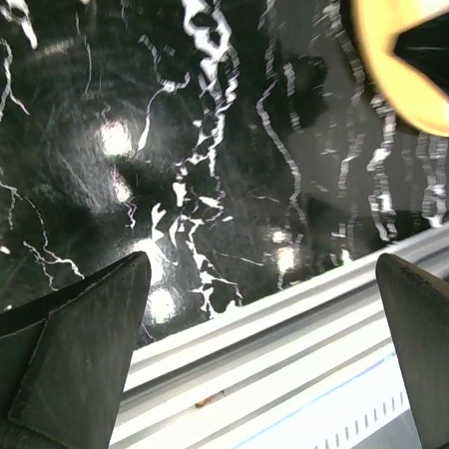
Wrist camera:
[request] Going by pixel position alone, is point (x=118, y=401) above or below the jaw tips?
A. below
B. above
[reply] A.
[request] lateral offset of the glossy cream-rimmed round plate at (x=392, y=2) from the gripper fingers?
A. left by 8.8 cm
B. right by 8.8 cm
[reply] B.
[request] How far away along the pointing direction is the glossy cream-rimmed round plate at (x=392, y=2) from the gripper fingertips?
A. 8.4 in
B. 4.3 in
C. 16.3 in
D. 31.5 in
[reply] A.
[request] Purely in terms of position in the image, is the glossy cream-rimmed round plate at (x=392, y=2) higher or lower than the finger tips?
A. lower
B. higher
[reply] B.
